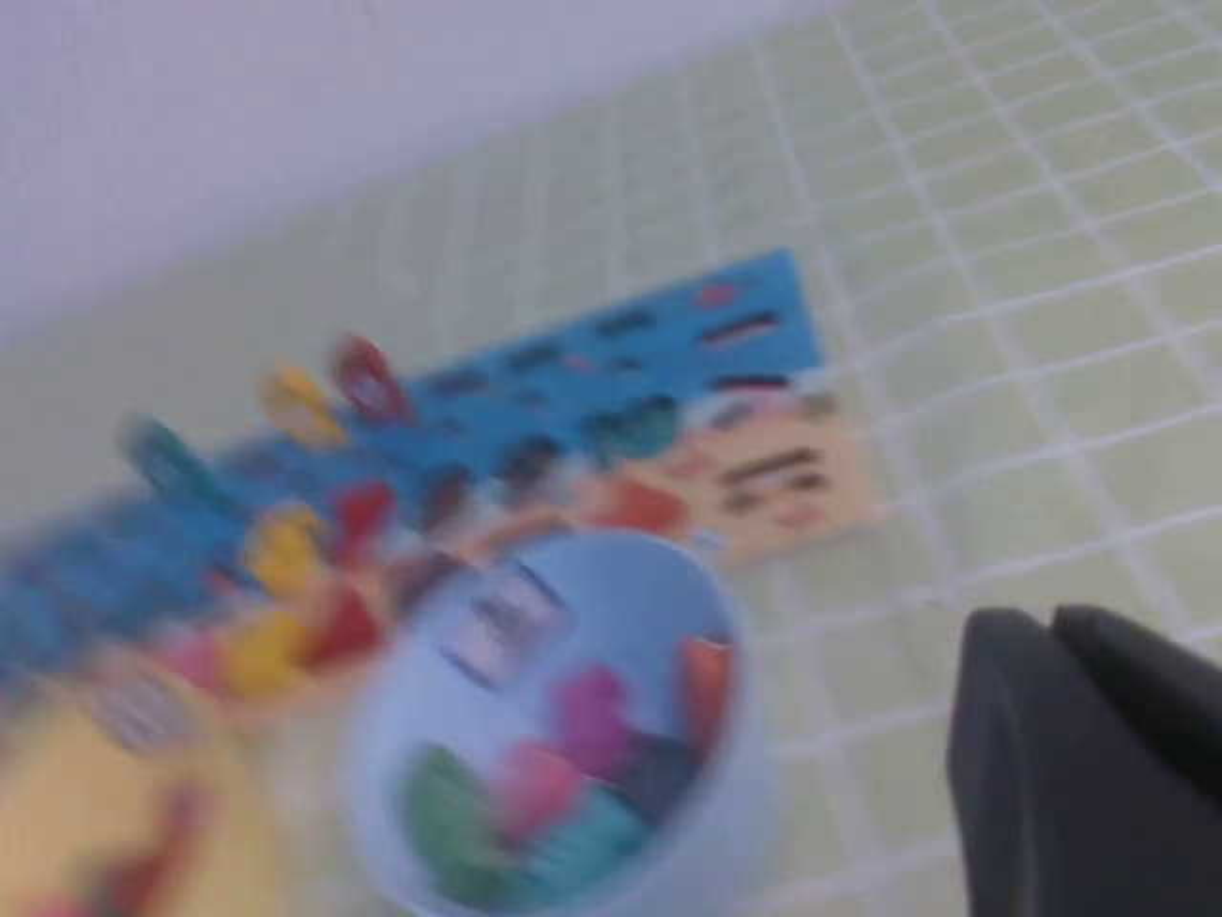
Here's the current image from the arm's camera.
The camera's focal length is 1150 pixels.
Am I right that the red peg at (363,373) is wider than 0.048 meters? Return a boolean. False
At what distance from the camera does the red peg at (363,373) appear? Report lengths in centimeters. 52.5 centimeters
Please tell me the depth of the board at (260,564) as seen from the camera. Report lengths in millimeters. 487 millimeters
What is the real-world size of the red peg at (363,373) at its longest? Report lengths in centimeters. 4.1 centimeters
